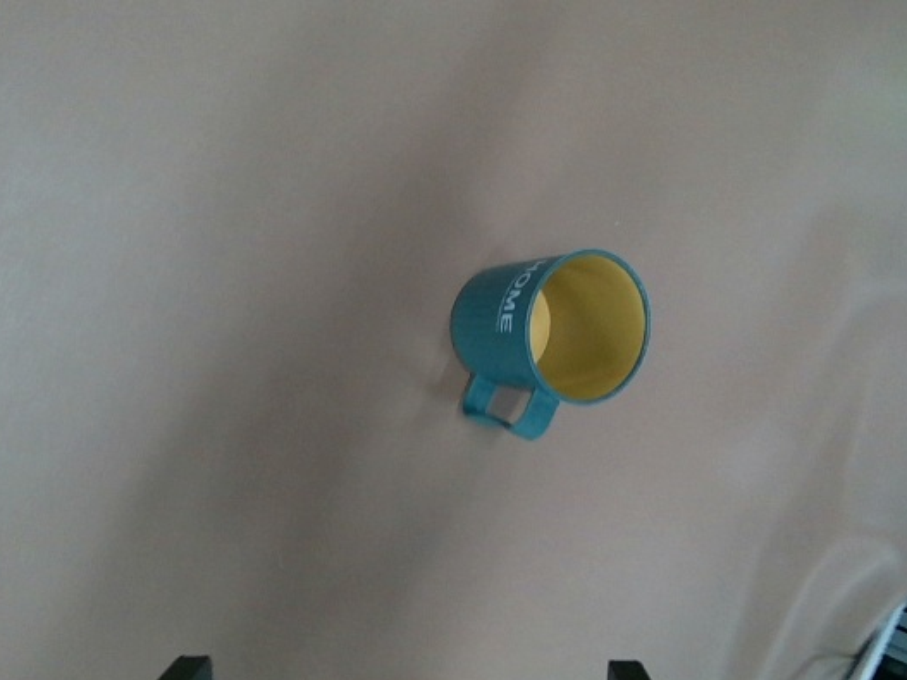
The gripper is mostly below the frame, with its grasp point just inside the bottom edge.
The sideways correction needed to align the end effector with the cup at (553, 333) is 7.3 cm right.
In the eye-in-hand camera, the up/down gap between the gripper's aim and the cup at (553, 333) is 9.5 cm up.
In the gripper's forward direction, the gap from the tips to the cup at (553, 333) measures 27.1 cm.
